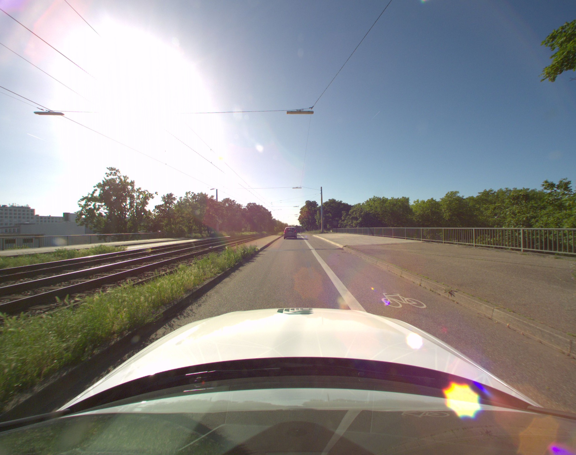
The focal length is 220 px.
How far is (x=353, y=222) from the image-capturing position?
4458 cm

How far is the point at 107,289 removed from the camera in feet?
13.1

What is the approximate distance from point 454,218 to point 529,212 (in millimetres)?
66731

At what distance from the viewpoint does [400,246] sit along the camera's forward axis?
12.9 metres

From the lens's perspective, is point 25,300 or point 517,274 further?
point 517,274

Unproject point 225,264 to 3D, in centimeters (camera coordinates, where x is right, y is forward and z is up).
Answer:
(-239, 772, -133)

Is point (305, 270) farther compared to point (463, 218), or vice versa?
point (463, 218)

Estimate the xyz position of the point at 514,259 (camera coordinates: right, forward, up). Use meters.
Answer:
(7.51, 7.28, -1.10)

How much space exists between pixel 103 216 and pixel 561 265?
70073mm

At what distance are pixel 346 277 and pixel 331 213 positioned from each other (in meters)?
57.1

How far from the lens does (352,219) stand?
4613cm

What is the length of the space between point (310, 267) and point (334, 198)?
59.7 meters

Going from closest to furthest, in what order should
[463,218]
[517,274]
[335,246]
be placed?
[517,274] → [335,246] → [463,218]

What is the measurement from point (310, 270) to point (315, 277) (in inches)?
41.4

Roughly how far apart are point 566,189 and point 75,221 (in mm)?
76821

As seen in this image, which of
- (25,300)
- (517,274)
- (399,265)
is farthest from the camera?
(399,265)

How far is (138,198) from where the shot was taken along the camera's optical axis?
5983 centimetres

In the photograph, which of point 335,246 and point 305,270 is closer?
point 305,270

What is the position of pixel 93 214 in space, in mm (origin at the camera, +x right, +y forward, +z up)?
(-45780, 49634, 2663)

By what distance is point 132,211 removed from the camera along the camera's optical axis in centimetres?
5855

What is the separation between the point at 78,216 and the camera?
51.5 m

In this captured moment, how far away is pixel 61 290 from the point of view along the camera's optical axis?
13.9 feet

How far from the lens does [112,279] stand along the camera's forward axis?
5416 mm
